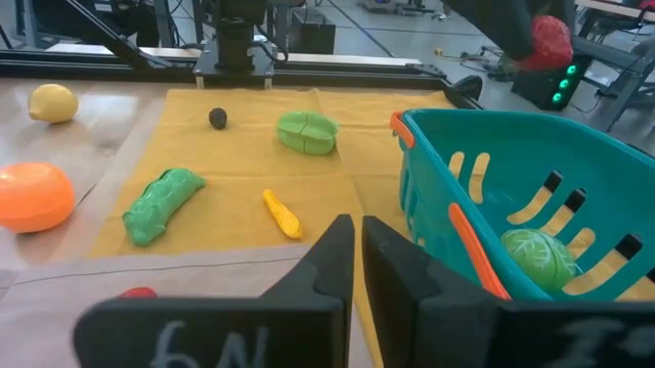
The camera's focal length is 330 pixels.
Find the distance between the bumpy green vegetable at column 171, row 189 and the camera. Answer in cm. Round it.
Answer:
28 centimeters.
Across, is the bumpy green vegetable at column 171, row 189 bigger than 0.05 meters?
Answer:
no
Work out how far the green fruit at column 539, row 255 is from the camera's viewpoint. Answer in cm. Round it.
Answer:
The depth is 24 centimeters.
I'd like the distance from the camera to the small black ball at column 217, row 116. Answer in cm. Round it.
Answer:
Somewhere near 41 centimeters.
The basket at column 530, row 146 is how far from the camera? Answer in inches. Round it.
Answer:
Roughly 12 inches.
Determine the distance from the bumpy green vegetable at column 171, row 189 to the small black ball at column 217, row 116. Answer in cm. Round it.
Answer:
Around 15 centimeters.
